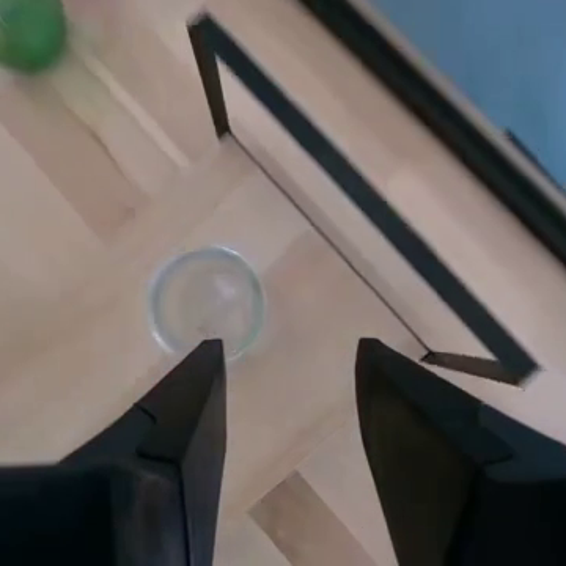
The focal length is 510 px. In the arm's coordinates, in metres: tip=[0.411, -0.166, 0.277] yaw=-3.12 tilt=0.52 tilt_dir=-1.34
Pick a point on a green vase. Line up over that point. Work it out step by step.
Green vase: pixel (13, 29)
Where the gripper would land: (291, 359)
Offset right in the picture ≈ -0.191 m
Offset up in the picture ≈ 0.231 m
Picture right, in the arm's axes = (cos(yaw), sin(yaw)) = (cos(-3.12), sin(-3.12)) = (-1.000, -0.022)
Picture up, in the arm's axes = (-sin(yaw), cos(yaw)) = (0.022, -1.000)
Move = offset right × picture right + offset up × picture up = -0.191 × (-1.000, -0.022) + 0.231 × (0.022, -1.000) = (0.196, -0.227) m
Goal = tip + move = (0.411, -0.166) + (0.196, -0.227) = (0.607, -0.393) m
Distance to move = √(0.196² + (-0.227)²) = 0.300 m
Lined up to begin with (within 0.02 m)? 0.300 ≥ 0.02, so no
